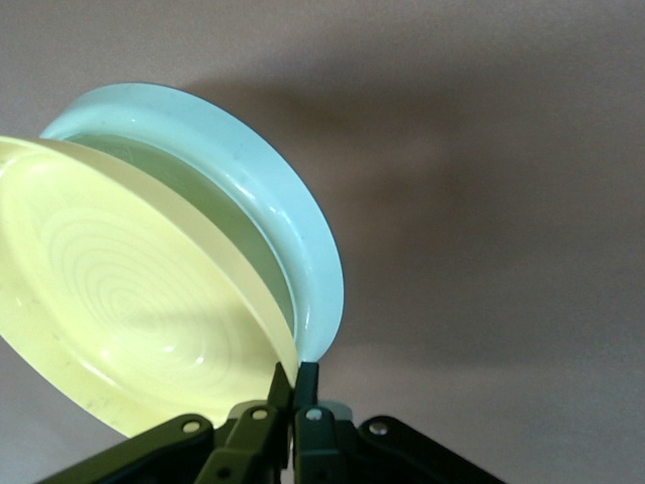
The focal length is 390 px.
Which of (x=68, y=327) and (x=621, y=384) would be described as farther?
(x=68, y=327)

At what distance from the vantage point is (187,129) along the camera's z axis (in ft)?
0.409

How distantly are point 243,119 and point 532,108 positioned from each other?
0.358 feet

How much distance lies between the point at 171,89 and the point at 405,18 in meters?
0.081

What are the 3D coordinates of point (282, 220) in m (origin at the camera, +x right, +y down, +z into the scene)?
(-0.015, -0.008, 0.136)

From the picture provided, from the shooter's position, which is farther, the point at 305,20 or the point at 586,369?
the point at 586,369

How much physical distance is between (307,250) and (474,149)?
70 millimetres

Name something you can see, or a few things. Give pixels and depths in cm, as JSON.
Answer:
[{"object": "green plate", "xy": [252, 192], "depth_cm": 13.1}]

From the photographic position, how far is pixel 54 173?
0.139 m

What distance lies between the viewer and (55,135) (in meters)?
0.140

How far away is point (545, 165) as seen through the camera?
0.135 meters

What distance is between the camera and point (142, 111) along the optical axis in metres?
0.126

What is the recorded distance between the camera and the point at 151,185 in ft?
0.389

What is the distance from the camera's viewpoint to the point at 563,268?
5.89 inches

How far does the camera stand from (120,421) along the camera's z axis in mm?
195

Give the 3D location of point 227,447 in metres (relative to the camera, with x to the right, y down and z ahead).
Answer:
(-0.025, 0.051, 0.097)

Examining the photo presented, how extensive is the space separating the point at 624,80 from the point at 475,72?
0.140 feet

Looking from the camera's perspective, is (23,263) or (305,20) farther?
(23,263)
